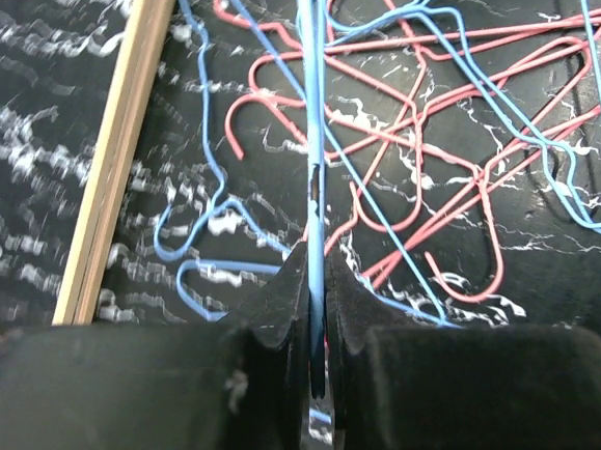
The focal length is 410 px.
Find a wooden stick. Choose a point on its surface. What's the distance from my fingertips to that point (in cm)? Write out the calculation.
Where the fingertips would meet: at (319, 255), depth ≈ 14.9 cm
Wooden stick: at (146, 27), depth ≈ 37.1 cm
Forward = object depth − fingertip depth = 37.1 − 14.9 = 22.2 cm
Right of the fingertips ≈ -16.2 cm
Down from the fingertips ≈ -18.1 cm
Total distance = √(forward² + right² + down²) = √(22.2² + (-16.2)² + (-18.1)²) = 32.9 cm
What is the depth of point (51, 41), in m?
0.438
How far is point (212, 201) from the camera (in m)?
0.392
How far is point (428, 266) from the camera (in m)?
0.353
